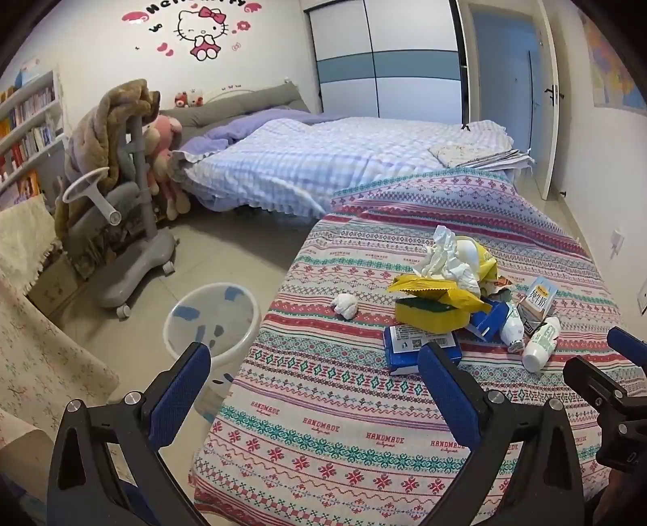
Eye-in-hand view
Distance from the spot at (396, 68) to the bed at (323, 161)? Measure in mm. Leave out the unit.
2031
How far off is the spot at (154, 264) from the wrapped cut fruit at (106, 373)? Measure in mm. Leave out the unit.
Wrapped cut fruit not found.
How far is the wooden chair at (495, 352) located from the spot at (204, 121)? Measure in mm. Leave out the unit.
Not in view.
Locate a white trash bin and estimate the distance from the camera (mm).
(214, 319), 497 mm
Between the spot at (187, 380) and the spot at (282, 168), what's closest to the camera?
spot at (187, 380)
what is distance of the spot at (220, 475) to the camera
Measure in mm. Leave out the unit.
187
Give a pixel on the grey chair, and its distance along the optical axis in mm.
(121, 200), 752 mm
